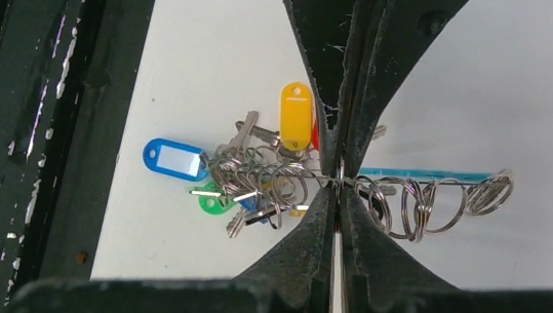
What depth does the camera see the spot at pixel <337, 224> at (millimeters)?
115
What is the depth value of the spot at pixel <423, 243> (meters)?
0.326
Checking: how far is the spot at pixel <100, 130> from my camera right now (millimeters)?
313
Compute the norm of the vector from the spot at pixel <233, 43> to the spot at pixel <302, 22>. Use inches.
8.9
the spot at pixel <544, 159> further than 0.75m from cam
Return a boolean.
False
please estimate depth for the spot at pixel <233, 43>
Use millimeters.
320
